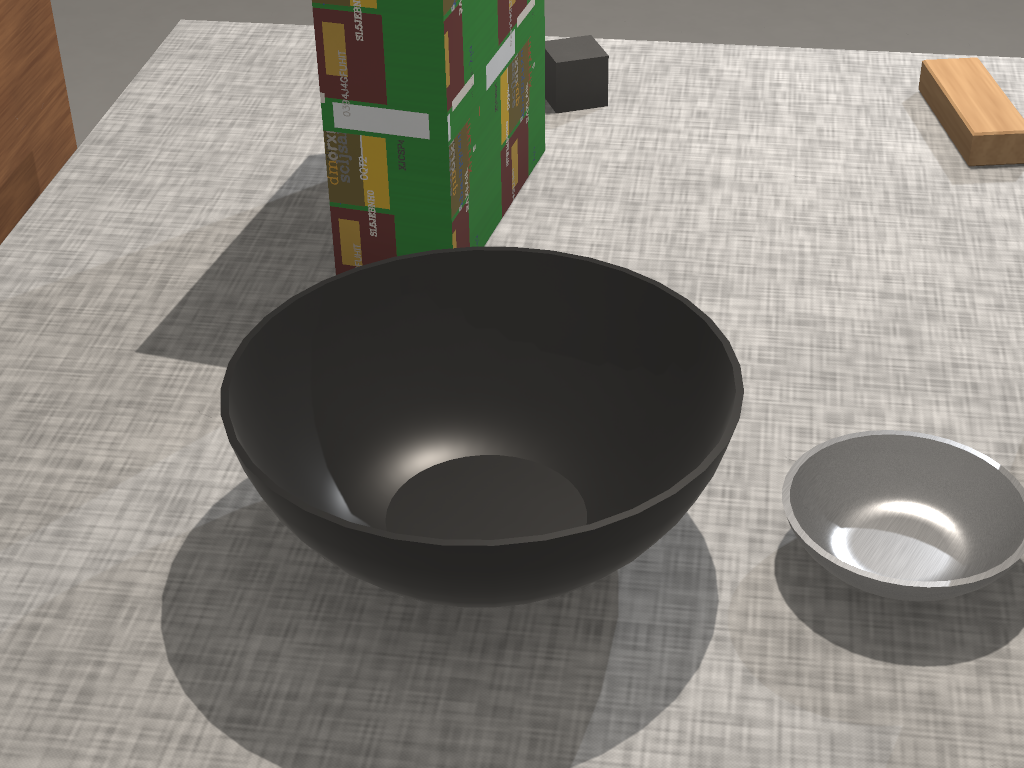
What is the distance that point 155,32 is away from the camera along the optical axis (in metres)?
3.255

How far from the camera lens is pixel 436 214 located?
0.782 m

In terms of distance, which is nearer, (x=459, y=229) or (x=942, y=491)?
(x=942, y=491)

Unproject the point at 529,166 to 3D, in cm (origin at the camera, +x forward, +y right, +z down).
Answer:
(90.0, 0.9, -11.8)

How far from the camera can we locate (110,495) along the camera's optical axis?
680mm

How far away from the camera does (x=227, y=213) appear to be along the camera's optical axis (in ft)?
2.869

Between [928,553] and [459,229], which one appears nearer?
[928,553]

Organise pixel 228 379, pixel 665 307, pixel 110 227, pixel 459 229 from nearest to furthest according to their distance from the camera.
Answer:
pixel 228 379
pixel 665 307
pixel 459 229
pixel 110 227

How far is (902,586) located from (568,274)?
195 mm

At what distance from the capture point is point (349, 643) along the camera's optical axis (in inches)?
23.87

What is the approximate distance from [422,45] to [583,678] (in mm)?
300

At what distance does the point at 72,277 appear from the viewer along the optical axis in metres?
0.823

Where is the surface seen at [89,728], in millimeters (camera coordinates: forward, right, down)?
(574, -146, 119)

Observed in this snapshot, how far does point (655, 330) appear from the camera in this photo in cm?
67.6

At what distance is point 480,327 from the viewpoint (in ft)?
2.318

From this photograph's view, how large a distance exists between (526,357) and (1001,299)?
0.807 ft

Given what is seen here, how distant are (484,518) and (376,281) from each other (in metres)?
0.111
